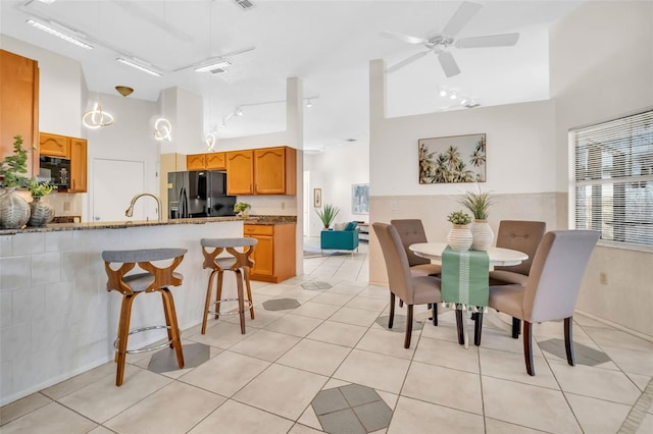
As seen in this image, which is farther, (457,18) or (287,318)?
(287,318)

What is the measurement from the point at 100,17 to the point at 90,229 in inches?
106

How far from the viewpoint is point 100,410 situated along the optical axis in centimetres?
167

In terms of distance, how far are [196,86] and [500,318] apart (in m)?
5.62

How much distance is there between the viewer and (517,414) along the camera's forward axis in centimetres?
166

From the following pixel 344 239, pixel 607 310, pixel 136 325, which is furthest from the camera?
pixel 344 239

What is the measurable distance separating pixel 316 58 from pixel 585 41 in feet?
10.1

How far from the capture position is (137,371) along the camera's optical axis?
2.07 m

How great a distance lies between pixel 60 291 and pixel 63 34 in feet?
8.05

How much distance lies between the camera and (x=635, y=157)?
2.74 meters

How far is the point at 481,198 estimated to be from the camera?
276cm

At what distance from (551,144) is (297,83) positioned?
367cm

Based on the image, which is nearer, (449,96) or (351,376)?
(351,376)

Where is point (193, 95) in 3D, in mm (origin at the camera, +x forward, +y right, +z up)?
(5480, -2439, 2233)

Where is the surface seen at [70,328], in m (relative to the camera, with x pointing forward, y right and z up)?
(2.00, -1.71, -0.75)

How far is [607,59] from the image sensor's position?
288 centimetres

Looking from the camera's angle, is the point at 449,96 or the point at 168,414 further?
the point at 449,96

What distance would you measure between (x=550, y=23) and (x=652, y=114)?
1643 millimetres

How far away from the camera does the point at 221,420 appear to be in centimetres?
160

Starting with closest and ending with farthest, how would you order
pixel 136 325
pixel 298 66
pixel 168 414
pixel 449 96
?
pixel 168 414
pixel 136 325
pixel 298 66
pixel 449 96

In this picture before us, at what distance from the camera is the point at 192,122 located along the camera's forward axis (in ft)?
18.1

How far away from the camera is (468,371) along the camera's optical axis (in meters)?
2.09

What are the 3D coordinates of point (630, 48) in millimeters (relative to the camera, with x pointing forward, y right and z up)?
(2678, 2717, 1511)
